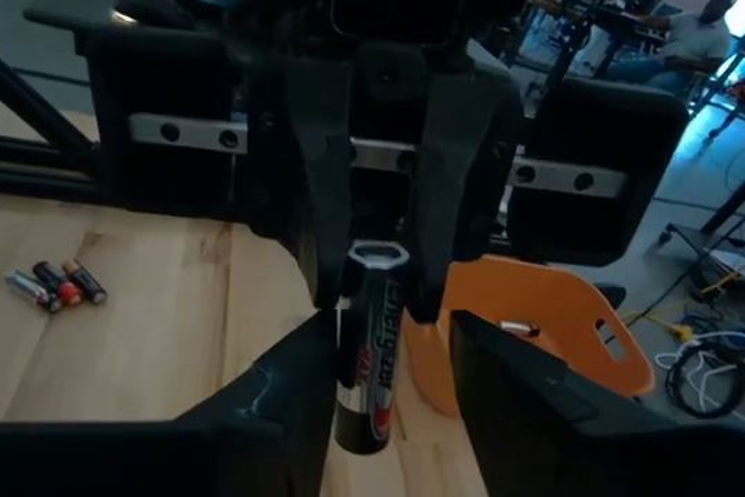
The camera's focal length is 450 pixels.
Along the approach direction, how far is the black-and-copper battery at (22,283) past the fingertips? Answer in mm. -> 227 mm
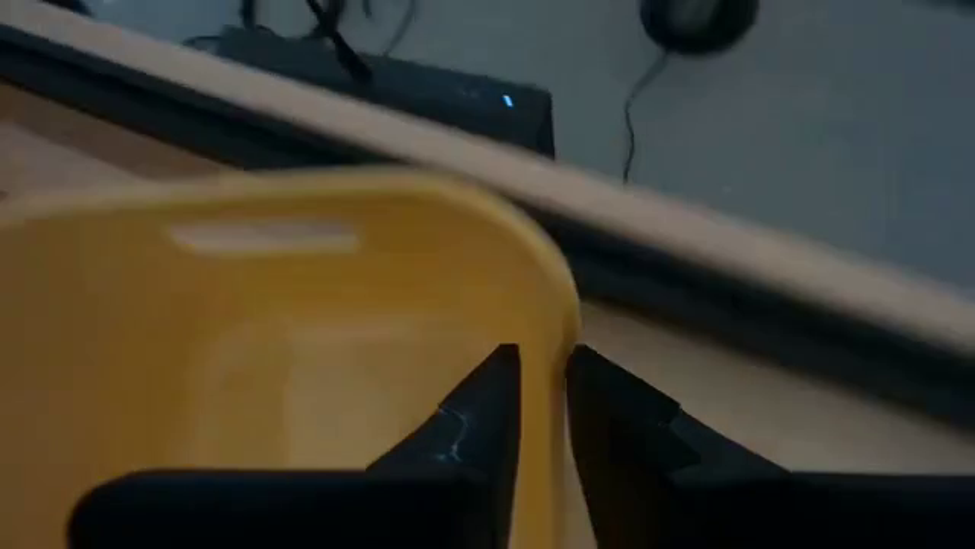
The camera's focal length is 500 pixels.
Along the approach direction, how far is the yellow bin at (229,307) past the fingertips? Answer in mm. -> 54 mm
